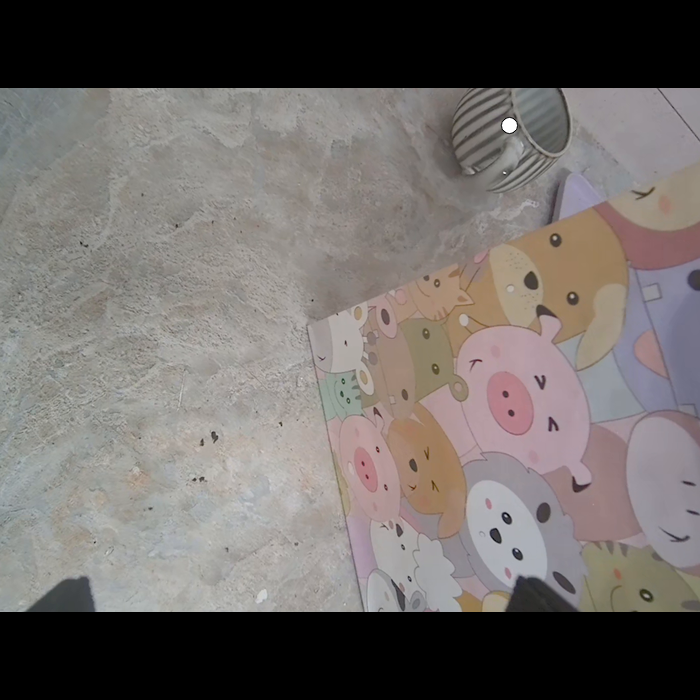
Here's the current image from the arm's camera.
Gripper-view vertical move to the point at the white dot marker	up
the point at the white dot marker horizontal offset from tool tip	right 7.1 inches
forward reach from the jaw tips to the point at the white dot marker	14.1 inches
